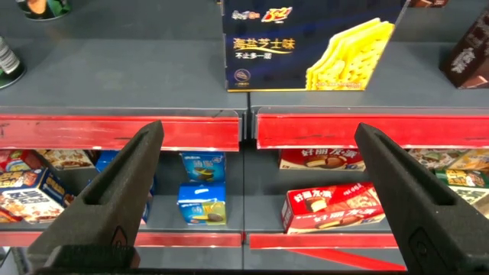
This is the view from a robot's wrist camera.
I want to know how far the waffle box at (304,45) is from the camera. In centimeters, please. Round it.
Close to 24 cm.
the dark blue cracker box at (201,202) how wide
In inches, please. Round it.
4 in or so.
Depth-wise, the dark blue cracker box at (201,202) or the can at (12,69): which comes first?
The can, it seems.
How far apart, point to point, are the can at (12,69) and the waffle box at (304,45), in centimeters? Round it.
Approximately 34 cm.
